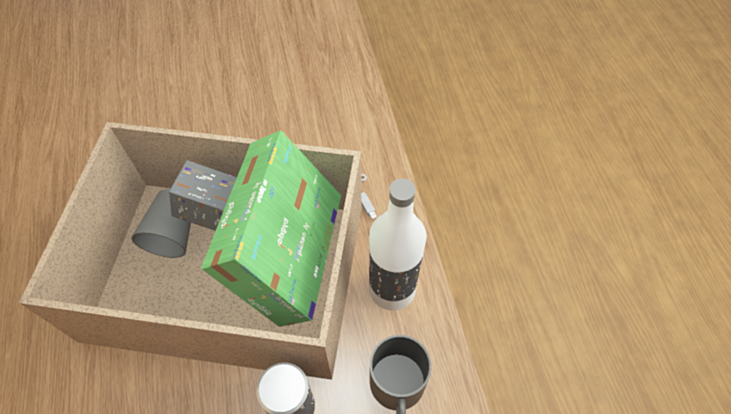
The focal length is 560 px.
### What's the camera's distance to the cup at <164, 227>? Give it in centimeters. Answer in JSON.
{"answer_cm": 87.3}

### Please compare the plug at <367, 206> and the bottle at <396, 249> and say which is nearer to the camera. Answer in JSON.
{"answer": "bottle"}

### How much distance separates the camera from the point at <216, 325>? Give it in centimeters. Answer in JSON.
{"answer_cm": 70.4}

### the depth at the can at <284, 391>? Give it in centimeters. Answer in JSON.
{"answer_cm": 70.9}

### For this image, is the camera closer to the point at <246, 286> or not, when compared with the point at <518, 227>? Answer in JSON.
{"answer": true}

